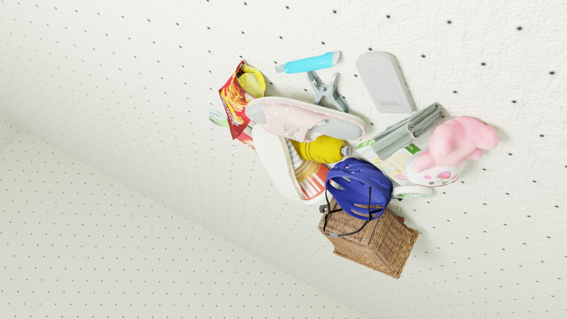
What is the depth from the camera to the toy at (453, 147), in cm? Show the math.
Edge pixels: (411, 184), (483, 123)
True size across the view ≈ 18.8 cm
Size in the image = √((483 − 411)² + (184 − 123)²) = 94 px
Focal length ≈ 410 px
Depth = focal length × true size / size in the image = 410 × 18.8 / 94 = 82.0 cm
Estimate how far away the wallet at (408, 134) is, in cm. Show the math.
Edge pixels: (374, 152), (442, 109)
True size across the view ≈ 15.7 cm
Size in the image = √((442 − 374)² + (152 − 109)²) = 80 px
Depth = focal length × true size / size in the image = 410 × 15.7 / 80 = 80.5 cm
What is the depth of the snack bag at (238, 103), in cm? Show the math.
Edge pixels: (263, 75), (230, 131)
True size across the view ≈ 16.2 cm
Size in the image = √((263 − 230)² + (131 − 75)²) = 65 px
Depth = focal length × true size / size in the image = 410 × 16.2 / 65 = 102.2 cm
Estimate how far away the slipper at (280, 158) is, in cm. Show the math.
Edge pixels: (262, 125), (293, 200)
True size across the view ≈ 21.3 cm
Size in the image = √((293 − 262)² + (200 − 125)²) = 81 px
Depth = focal length × true size / size in the image = 410 × 21.3 / 81 = 107.8 cm
